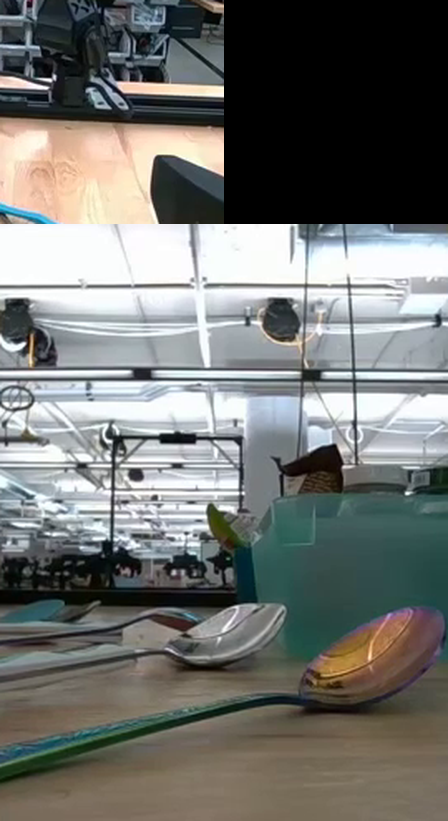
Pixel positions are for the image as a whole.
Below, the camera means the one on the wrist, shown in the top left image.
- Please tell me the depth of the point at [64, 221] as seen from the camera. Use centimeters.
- Roughly 48.2 cm
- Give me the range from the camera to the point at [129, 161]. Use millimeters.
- Roughly 624 mm
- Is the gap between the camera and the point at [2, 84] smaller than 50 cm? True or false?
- False
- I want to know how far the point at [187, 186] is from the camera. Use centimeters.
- Roughly 9.8 cm
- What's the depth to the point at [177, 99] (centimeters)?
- Roughly 79.6 cm
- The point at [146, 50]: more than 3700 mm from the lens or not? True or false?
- False
